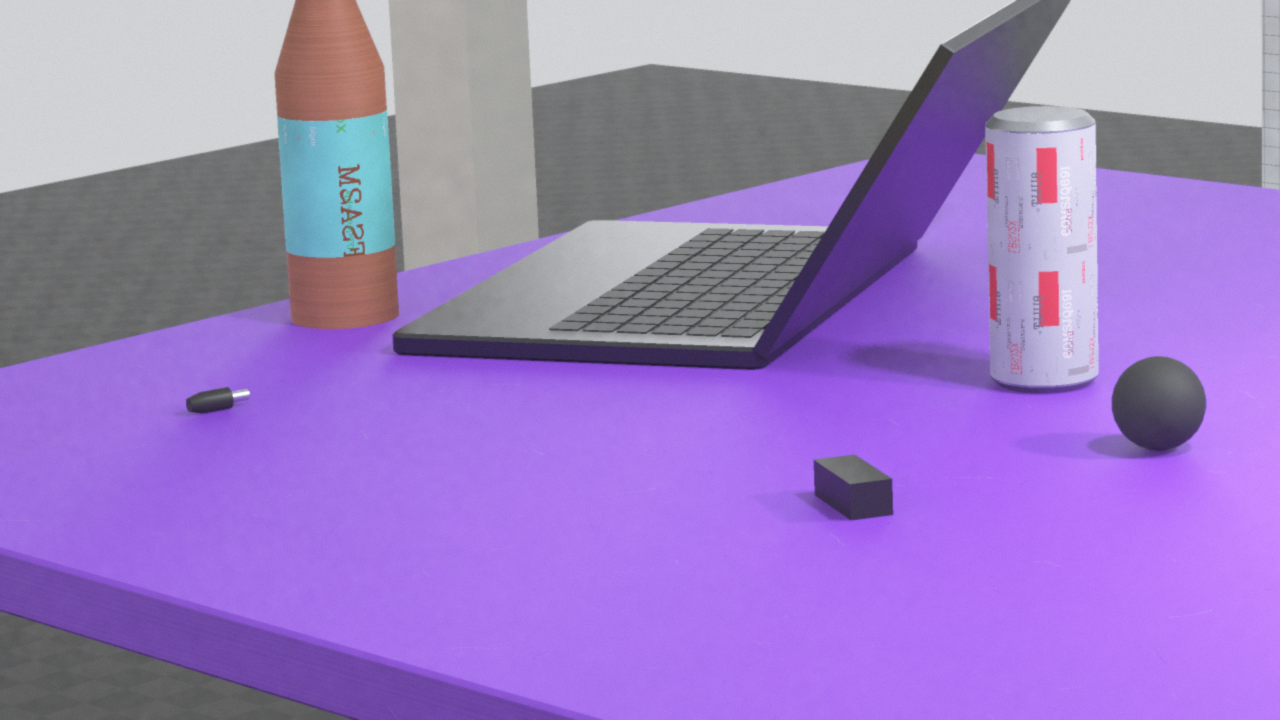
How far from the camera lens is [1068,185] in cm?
167.9

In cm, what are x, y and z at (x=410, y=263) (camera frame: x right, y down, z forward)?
(-20.3, -8.5, 309.8)

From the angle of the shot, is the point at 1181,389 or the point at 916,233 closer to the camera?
the point at 1181,389

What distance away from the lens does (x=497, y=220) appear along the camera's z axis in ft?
9.983

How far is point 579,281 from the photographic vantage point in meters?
1.947

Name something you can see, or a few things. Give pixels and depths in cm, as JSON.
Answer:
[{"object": "laptop", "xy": [744, 267], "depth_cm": 196.4}, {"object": "block", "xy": [853, 487], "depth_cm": 150.2}]

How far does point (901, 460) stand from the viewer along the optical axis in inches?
62.87

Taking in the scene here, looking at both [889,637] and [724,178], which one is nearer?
[889,637]

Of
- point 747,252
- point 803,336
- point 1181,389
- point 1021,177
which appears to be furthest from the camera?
point 747,252

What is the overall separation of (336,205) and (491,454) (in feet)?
0.989

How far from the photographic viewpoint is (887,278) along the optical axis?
6.483 feet

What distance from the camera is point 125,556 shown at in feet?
4.919

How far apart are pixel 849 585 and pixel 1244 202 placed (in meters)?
0.806

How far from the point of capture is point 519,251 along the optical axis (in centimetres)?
209.4

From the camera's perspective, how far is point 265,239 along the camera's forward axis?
6203mm

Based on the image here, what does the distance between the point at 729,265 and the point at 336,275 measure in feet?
0.736

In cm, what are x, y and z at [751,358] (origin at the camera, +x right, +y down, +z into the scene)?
(5.7, -0.1, 177.5)

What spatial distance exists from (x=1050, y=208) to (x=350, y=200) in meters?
0.414
